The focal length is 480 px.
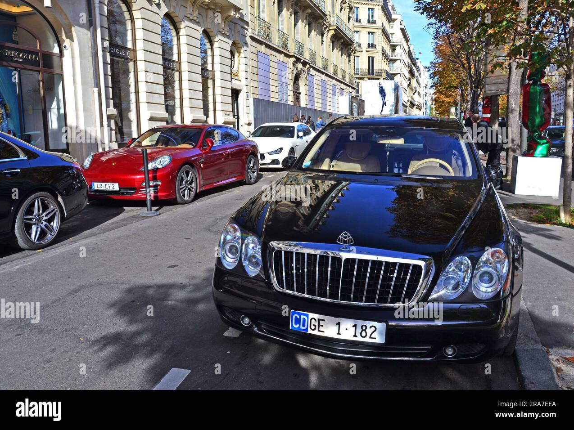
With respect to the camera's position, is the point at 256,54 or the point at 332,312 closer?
the point at 332,312

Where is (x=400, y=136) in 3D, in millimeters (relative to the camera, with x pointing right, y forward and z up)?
(1036, 4420, 722)

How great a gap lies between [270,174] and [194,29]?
30.5 feet

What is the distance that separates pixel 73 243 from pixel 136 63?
12.8 m

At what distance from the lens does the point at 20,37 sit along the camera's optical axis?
13053 mm

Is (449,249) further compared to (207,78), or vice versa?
(207,78)

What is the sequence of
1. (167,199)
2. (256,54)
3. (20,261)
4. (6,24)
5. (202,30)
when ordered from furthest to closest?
1. (256,54)
2. (202,30)
3. (6,24)
4. (167,199)
5. (20,261)

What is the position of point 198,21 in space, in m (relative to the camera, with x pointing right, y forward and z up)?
(-3.91, 21.29, 8.54)

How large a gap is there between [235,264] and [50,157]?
176 inches

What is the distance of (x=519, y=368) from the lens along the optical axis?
9.95 ft

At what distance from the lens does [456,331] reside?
255cm

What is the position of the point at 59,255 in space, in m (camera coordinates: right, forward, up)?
(-2.68, 5.69, -0.48)

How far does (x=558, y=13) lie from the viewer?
25.4 feet

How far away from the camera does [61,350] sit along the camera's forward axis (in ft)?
10.7

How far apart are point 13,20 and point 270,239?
13512 mm

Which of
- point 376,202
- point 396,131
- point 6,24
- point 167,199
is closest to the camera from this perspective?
point 376,202

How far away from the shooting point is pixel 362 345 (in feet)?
8.58

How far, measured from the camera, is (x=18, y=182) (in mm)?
5629

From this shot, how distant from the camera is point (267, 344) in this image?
331cm

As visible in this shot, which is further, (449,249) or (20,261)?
(20,261)

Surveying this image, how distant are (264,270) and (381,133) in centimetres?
222

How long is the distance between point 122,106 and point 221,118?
7.01 meters

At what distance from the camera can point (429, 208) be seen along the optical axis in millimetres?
3196
